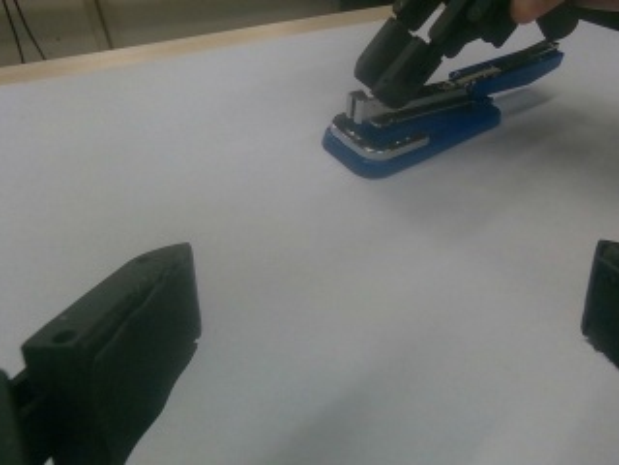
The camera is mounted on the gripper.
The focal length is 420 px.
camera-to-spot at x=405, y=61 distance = 0.235 m
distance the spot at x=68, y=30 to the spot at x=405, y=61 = 1.360 m
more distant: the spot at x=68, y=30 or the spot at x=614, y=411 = The spot at x=68, y=30
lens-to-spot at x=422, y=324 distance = 0.178 m
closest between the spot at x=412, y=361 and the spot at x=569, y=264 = The spot at x=412, y=361
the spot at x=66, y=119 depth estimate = 0.300 m
